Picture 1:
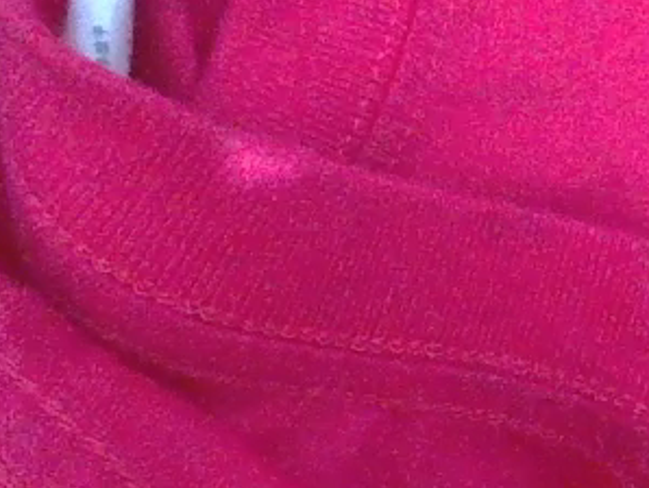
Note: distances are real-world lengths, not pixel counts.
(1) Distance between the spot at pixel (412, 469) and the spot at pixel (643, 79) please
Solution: about 0.057 m
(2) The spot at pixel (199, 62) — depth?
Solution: about 0.109 m
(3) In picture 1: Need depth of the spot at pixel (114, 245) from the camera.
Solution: about 0.096 m
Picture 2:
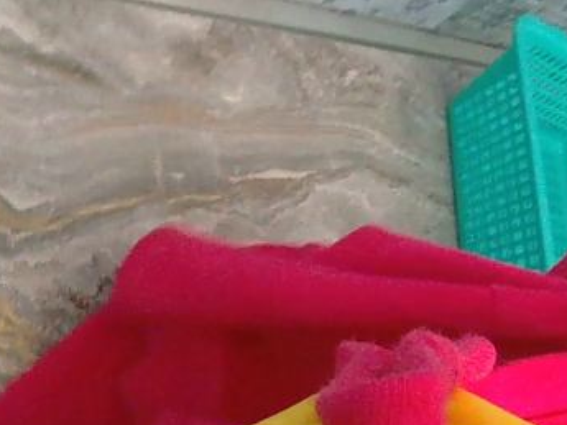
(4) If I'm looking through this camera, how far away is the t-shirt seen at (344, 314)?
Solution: about 0.196 m
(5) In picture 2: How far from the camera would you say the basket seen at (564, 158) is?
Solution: about 0.668 m
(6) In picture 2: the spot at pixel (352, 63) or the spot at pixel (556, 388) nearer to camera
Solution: the spot at pixel (556, 388)
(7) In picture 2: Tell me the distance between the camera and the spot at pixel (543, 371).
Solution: about 0.152 m
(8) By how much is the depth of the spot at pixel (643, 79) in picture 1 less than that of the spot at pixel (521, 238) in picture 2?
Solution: 0.347 m
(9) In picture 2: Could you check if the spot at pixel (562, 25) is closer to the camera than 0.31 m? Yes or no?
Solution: no
